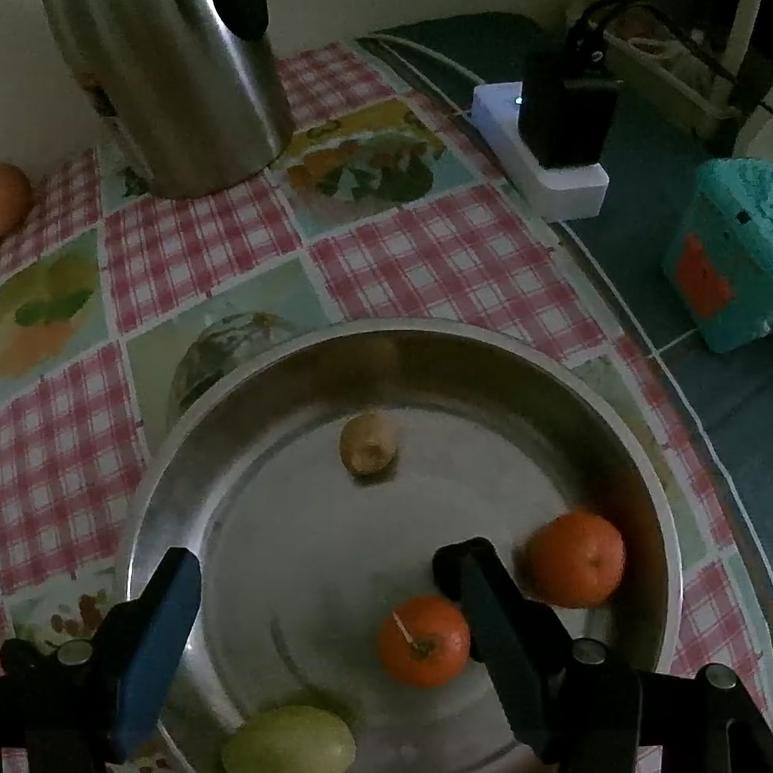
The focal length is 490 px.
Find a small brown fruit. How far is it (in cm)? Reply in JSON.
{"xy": [370, 446], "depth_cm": 20.3}
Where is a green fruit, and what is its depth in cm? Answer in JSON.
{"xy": [290, 749], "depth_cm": 15.4}
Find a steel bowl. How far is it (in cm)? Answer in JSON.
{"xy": [640, 466], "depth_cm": 16.6}
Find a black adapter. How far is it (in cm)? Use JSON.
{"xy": [564, 117], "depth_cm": 18.8}
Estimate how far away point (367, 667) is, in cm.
19.1
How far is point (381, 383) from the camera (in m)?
0.22
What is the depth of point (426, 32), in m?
0.34
